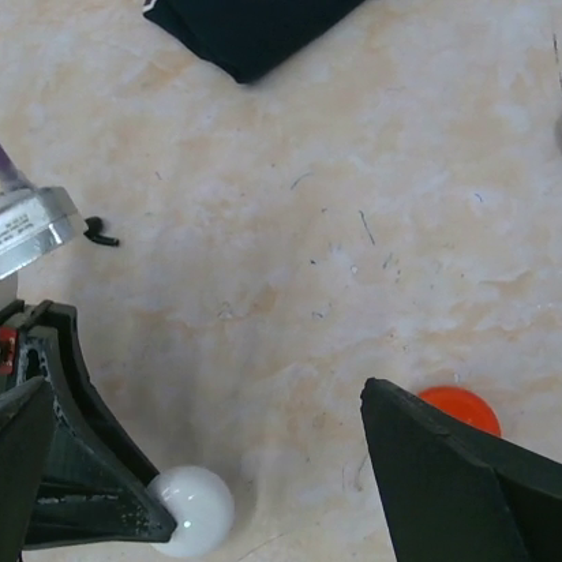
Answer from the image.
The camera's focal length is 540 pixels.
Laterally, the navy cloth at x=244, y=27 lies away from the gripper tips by 1.8 cm to the right.
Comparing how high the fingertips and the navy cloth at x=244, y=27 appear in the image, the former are lower.
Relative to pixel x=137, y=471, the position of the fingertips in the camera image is higher.
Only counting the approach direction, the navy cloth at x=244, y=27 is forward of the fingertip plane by 29.9 cm.
